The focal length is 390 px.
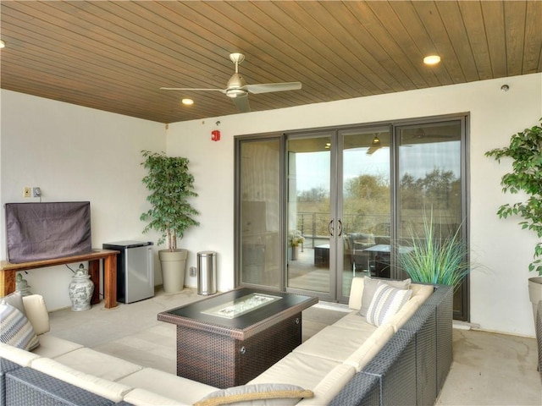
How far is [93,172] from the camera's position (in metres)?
5.38

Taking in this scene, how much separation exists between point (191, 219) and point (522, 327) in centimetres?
451

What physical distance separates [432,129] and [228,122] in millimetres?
2897

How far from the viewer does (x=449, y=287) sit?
10.9 ft

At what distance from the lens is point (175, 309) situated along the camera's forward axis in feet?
9.84

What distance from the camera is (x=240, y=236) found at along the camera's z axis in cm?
586

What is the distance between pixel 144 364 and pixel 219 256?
2708mm

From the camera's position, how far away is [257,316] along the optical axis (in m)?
2.86

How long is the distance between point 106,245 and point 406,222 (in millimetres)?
3975

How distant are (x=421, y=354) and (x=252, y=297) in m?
1.63

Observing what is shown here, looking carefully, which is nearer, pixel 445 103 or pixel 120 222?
pixel 445 103

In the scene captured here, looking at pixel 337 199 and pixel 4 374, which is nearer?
pixel 4 374

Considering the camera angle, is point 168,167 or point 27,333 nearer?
point 27,333

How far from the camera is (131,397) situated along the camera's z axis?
136 centimetres

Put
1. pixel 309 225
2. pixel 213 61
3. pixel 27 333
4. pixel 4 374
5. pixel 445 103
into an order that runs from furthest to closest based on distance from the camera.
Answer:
pixel 309 225, pixel 445 103, pixel 213 61, pixel 27 333, pixel 4 374

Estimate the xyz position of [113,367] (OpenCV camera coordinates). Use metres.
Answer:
(-0.94, 0.98, 2.31)

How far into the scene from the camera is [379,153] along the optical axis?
15.7ft

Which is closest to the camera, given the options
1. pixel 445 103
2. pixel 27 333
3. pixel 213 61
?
pixel 27 333

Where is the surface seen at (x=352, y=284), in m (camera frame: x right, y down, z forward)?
(0.76, 0.76, 3.62)

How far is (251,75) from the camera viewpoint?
392 centimetres

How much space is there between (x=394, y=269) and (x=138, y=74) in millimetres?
3601

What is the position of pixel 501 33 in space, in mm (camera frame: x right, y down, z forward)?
(1745, -1284, 2941)

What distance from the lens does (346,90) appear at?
4520mm
